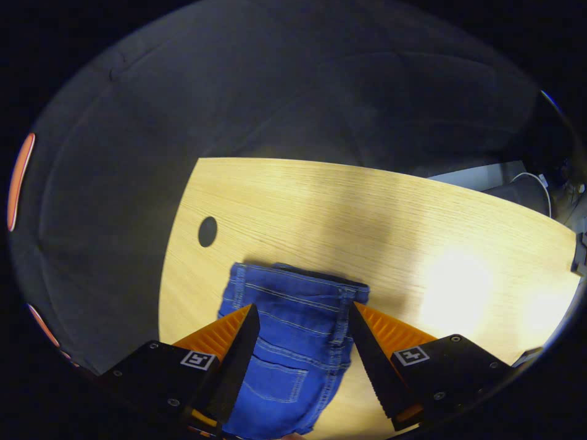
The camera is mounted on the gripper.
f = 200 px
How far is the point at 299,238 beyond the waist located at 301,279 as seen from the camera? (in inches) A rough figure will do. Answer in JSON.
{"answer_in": 2}
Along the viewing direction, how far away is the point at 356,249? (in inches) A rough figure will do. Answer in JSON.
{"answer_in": 8}
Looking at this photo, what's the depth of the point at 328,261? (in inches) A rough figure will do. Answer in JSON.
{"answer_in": 9}
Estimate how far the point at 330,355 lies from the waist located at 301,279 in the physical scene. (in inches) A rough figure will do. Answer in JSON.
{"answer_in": 4}
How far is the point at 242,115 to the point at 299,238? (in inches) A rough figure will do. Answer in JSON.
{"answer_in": 16}
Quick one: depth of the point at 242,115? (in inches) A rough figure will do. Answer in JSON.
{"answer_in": 17}
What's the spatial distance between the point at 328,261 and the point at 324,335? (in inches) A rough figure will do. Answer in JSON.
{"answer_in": 4}
